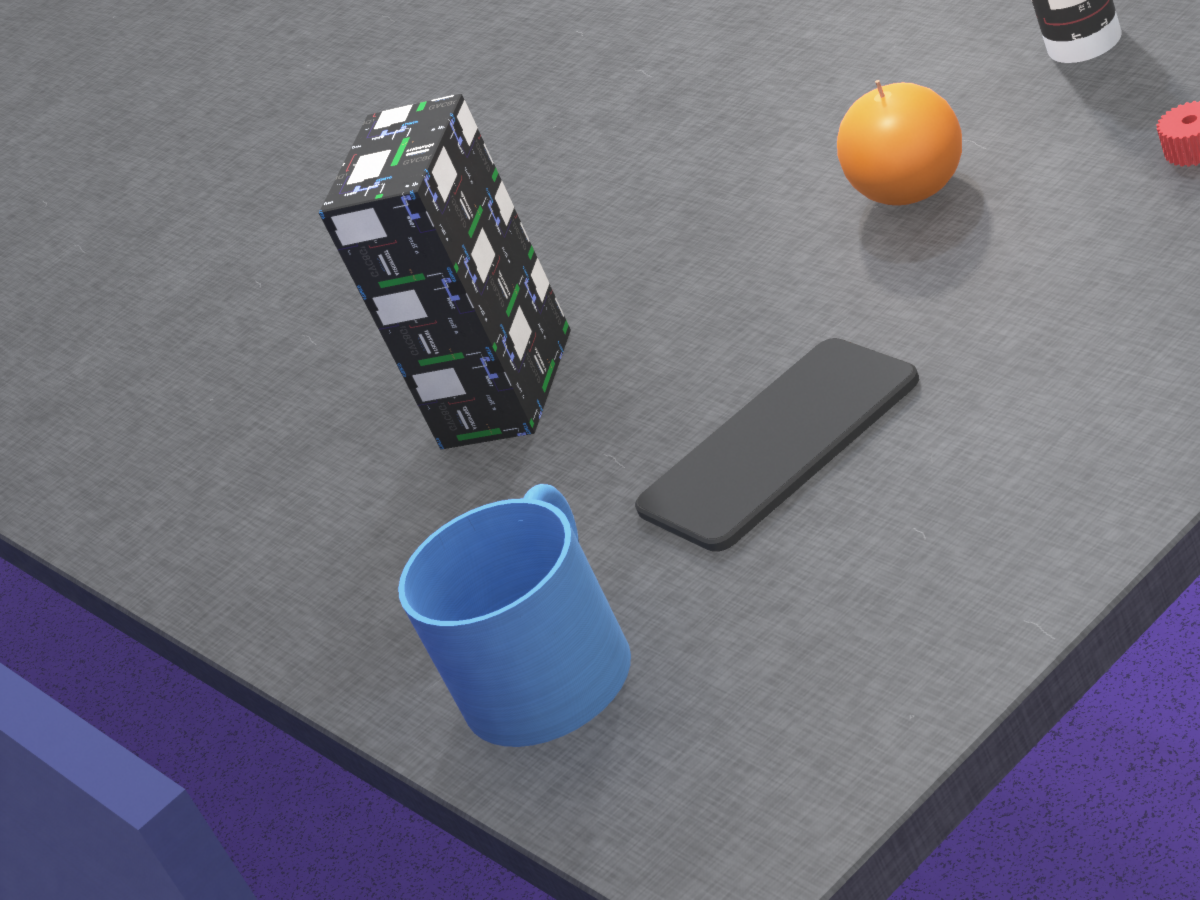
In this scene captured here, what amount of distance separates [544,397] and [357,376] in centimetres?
15.3

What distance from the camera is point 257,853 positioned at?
2254 mm

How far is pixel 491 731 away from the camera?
1.21 m

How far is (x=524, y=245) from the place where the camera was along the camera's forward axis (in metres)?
1.44

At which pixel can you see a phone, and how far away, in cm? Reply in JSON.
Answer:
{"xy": [776, 443], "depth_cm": 130.7}

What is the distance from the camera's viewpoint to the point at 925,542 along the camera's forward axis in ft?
3.99

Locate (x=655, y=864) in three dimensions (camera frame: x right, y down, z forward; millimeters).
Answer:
(24, 181, 1112)

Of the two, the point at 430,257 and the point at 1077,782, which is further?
the point at 1077,782

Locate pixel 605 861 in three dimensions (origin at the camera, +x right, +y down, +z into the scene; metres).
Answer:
(0.002, 0.182, 1.125)

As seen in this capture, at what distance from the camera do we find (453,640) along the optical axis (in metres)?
1.17

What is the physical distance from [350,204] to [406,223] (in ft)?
0.10

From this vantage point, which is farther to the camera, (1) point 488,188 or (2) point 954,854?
(2) point 954,854

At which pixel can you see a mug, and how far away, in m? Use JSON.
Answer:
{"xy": [528, 643], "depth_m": 1.170}

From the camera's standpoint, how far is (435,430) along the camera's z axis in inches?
56.08

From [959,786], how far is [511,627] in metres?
0.22

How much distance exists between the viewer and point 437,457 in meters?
1.43

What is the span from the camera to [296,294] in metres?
1.64

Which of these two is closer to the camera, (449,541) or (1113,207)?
(449,541)

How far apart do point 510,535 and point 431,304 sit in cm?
18.3
